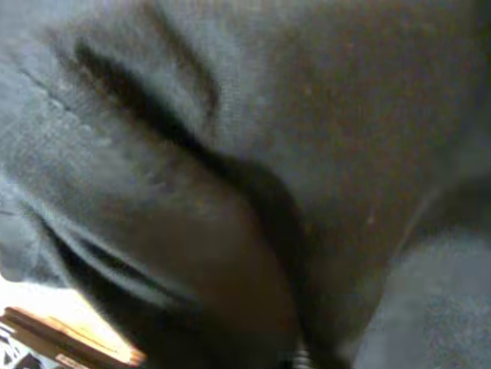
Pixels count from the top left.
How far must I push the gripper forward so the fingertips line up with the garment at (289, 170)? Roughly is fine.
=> About 6 centimeters
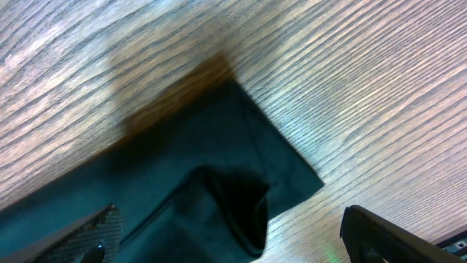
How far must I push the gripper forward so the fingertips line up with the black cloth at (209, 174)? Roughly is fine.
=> About 7 centimeters
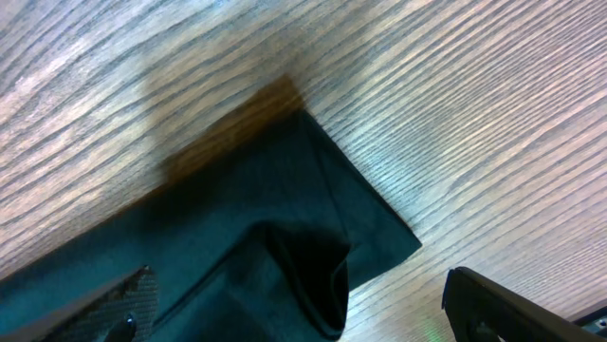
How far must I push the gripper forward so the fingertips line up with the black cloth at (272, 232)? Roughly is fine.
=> About 7 centimeters
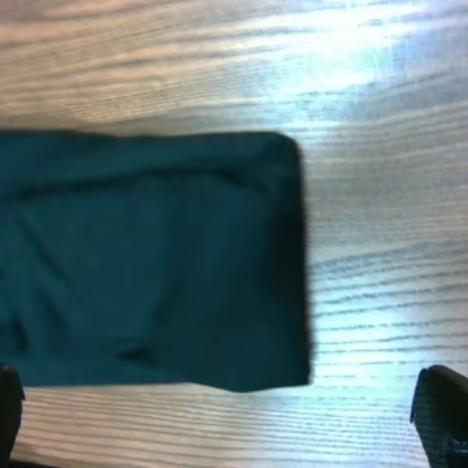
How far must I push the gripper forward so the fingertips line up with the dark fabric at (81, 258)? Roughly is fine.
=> About 20 centimeters
